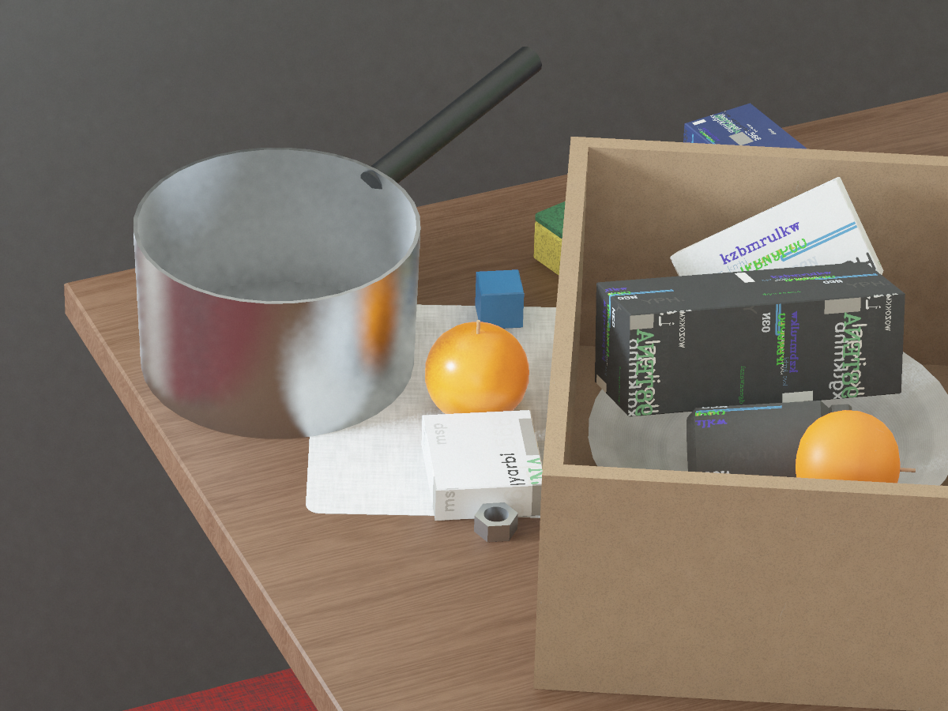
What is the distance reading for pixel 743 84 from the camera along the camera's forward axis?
3.672 meters

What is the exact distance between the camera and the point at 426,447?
297.9 centimetres

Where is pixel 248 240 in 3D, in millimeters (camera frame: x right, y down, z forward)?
(-163, -83, 3152)

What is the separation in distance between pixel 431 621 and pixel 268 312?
252mm

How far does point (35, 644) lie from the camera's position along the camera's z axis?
3.684m

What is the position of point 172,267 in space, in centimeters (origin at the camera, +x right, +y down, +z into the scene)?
(-21.6, -6.3, 312.1)

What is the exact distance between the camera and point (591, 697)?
2.796 meters

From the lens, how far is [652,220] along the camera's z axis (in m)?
3.053

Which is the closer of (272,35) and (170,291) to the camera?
(170,291)

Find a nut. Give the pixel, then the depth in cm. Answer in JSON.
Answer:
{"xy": [495, 522], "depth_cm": 292.5}

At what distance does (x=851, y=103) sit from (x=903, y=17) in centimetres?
8.7

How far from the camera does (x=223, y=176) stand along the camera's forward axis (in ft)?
10.219

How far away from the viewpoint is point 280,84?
3.476 metres

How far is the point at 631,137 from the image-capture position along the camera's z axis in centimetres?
365.3

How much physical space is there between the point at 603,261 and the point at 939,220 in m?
0.237

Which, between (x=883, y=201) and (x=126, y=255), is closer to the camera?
(x=883, y=201)

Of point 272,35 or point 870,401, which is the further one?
point 272,35

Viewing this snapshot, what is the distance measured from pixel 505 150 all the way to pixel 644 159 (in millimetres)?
588
